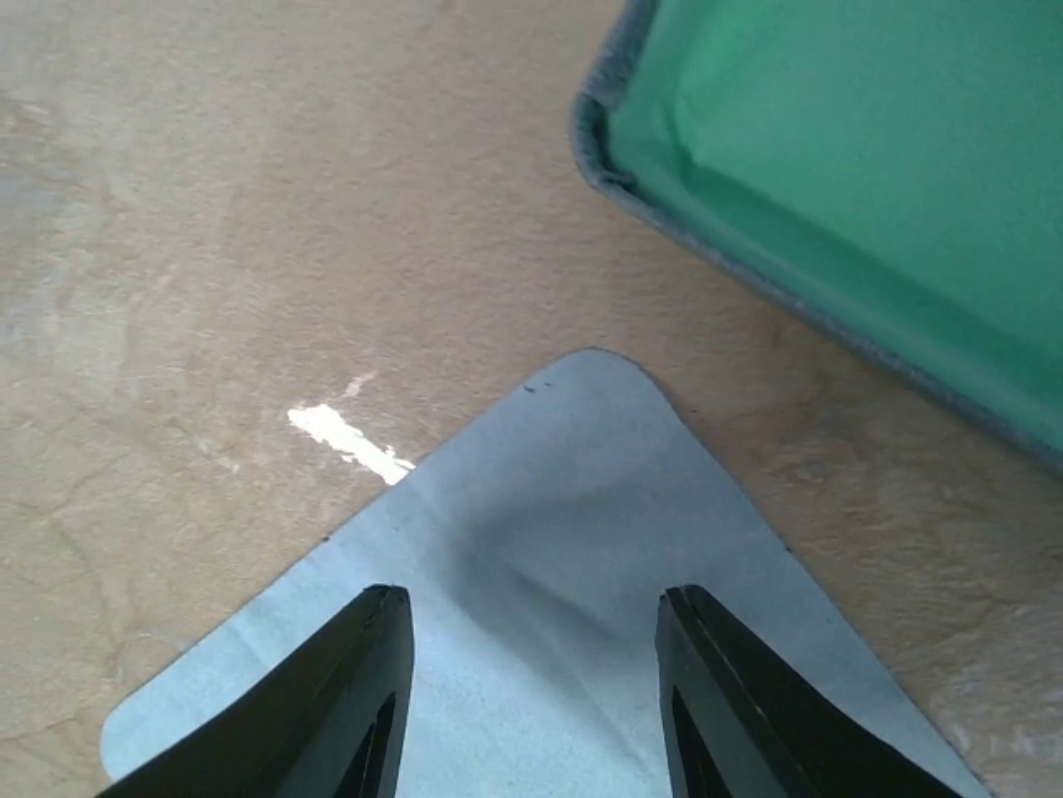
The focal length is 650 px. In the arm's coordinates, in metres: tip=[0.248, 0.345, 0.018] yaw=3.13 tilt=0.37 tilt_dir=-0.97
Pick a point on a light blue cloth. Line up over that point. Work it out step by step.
Light blue cloth: pixel (548, 482)
Going straight down, the gripper lands at: (548, 595)
Error right in the picture: about 0.000 m
Error up in the picture: about 0.019 m
Picture right, in the arm's axes = (cos(yaw), sin(yaw)) = (cos(3.13), sin(3.13)) = (-1.000, 0.012)
Picture up, in the arm's axes = (-sin(yaw), cos(yaw)) = (-0.012, -1.000)
Move = error right * picture right + error up * picture up = 0.000 * (-1.000, 0.012) + 0.019 * (-0.012, -1.000) = (0.000, -0.019) m
Goal = tip + move = (0.248, 0.345) + (0.000, -0.019) = (0.248, 0.326) m
Length of the move = sqrt(0.000^2 + (-0.019)^2) = 0.019 m
Lined up before moving (within 0.02 m)? 0.019 < 0.02, so yes
